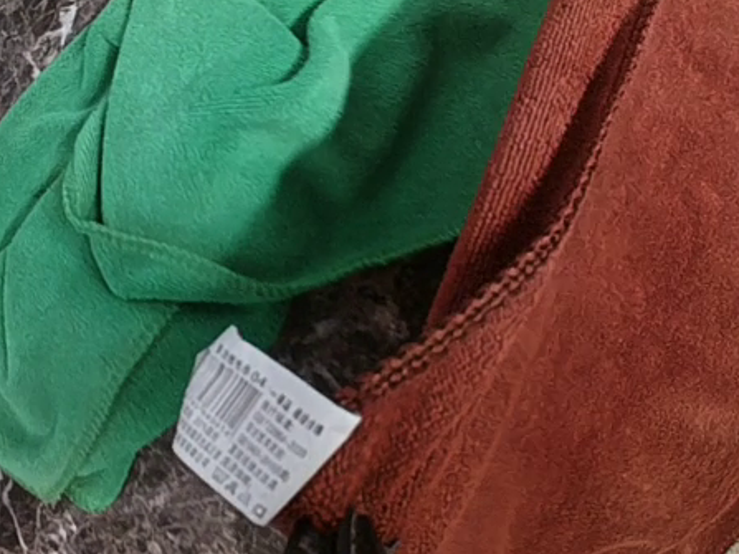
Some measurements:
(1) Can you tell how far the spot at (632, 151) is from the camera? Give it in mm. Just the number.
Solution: 161
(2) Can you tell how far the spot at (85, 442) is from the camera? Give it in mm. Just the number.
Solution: 186
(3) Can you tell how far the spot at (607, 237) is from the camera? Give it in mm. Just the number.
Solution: 163
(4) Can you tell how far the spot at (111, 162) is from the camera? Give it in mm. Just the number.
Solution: 173
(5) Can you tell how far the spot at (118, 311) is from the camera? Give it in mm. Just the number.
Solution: 181
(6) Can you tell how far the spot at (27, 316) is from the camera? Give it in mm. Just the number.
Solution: 181
